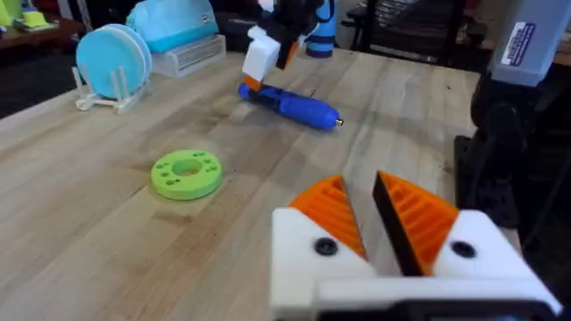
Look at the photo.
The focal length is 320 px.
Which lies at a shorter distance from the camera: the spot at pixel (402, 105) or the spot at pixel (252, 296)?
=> spot at pixel (252, 296)
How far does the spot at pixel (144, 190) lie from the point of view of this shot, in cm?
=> 41.7
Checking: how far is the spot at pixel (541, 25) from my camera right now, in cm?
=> 35.0
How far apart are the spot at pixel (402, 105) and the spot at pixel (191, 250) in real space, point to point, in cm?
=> 51.6
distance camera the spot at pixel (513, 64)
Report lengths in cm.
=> 37.6
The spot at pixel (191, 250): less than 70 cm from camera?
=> Yes
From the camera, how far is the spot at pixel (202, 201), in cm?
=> 40.5
